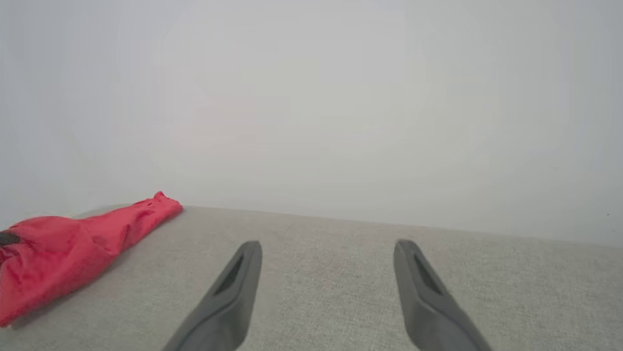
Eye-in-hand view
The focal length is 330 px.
**Question:** What's the distance to the spot at pixel (177, 279) from the camera position?
A. 34 cm B. 16 cm
**Answer:** A. 34 cm

**Question:** Which is the far one, the spot at pixel (540, 338) or the spot at pixel (45, 30)?
A. the spot at pixel (540, 338) B. the spot at pixel (45, 30)
**Answer:** B. the spot at pixel (45, 30)

**Question:** Distance of the spot at pixel (460, 118) from the lens?
A. 24 cm B. 42 cm
**Answer:** B. 42 cm

